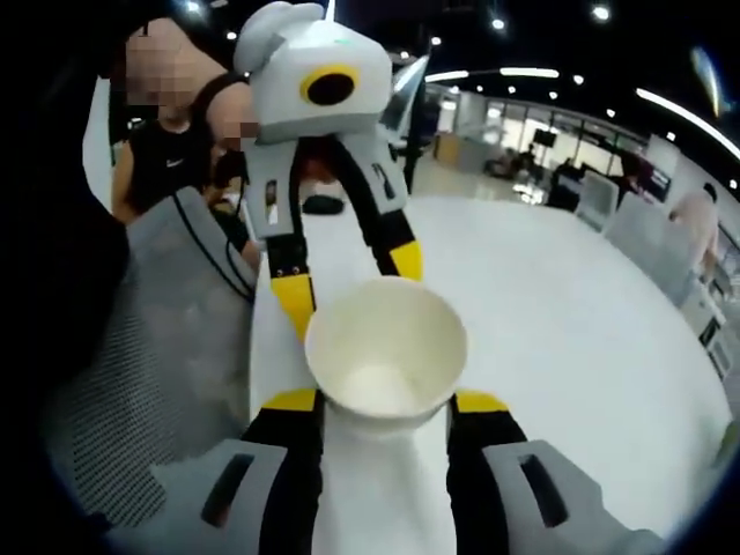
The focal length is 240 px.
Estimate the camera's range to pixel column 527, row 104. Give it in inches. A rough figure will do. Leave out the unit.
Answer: 138
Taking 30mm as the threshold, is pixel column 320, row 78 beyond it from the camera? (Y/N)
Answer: Y
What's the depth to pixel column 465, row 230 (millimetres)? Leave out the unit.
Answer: 513
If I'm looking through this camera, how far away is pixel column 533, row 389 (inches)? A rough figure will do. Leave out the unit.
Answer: 9
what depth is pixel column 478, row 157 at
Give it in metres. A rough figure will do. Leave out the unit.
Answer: 4.24
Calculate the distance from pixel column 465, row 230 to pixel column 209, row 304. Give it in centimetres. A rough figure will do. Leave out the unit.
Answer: 49
